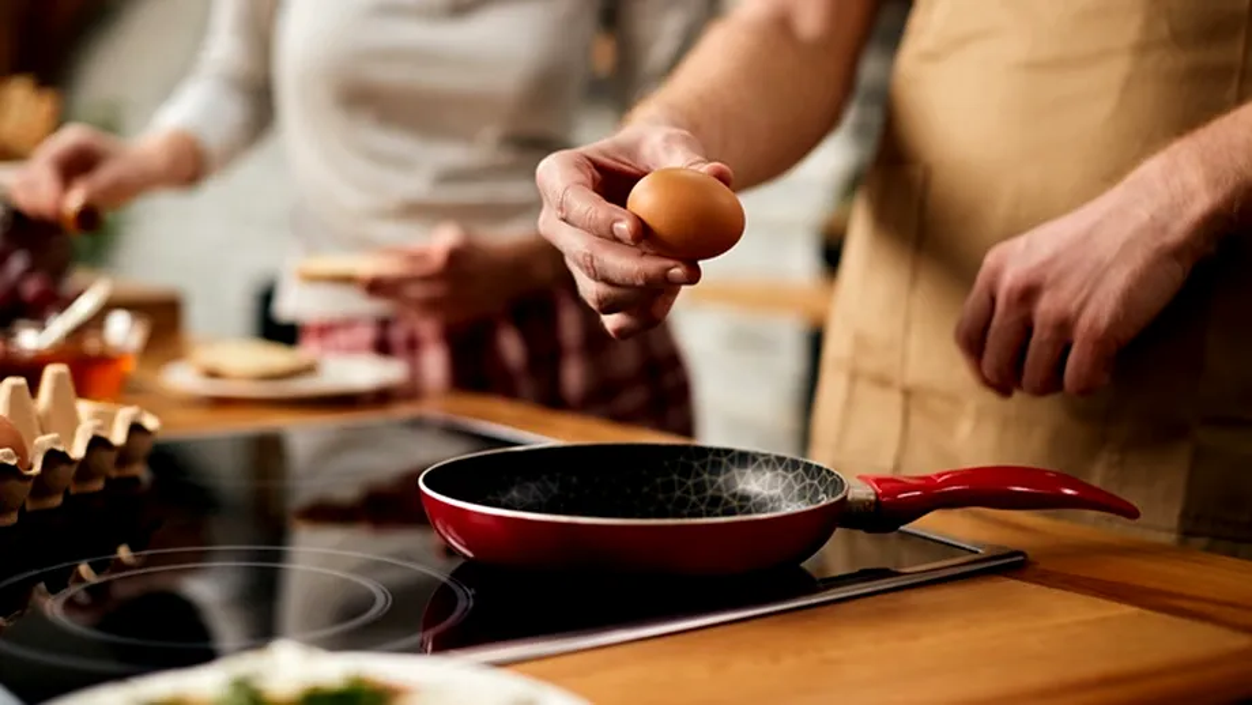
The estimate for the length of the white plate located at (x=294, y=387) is 0.2 metres.
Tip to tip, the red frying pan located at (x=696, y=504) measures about 0.3 metres.
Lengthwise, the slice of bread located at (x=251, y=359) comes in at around 0.1 metres.
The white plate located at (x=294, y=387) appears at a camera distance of 1.7 metres.
